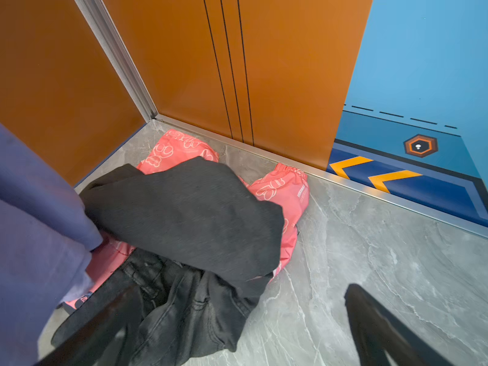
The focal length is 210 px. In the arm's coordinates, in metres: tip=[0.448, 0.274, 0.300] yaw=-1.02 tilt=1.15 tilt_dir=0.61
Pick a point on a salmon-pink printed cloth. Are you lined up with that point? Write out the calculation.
Salmon-pink printed cloth: pixel (283, 187)
Going straight down, the gripper lands at: (266, 336)
Gap right in the picture ≈ 0.050 m
Gap up in the picture ≈ 0.203 m
Picture right, in the arm's axes = (cos(yaw), sin(yaw)) = (cos(-1.02), sin(-1.02)) = (0.523, -0.852)
Picture up, in the arm's axes = (-sin(yaw), cos(yaw)) = (0.852, 0.523)
Move = gap right × picture right + gap up × picture up = 0.050 × (0.523, -0.852) + 0.203 × (0.852, 0.523) = (0.199, 0.064) m
Goal = tip + move = (0.448, 0.274) + (0.199, 0.064) = (0.647, 0.338) m
Length of the move = √(0.199² + 0.064²) = 0.209 m
Lined up (within 0.02 m)? 0.209 ≥ 0.02, so no
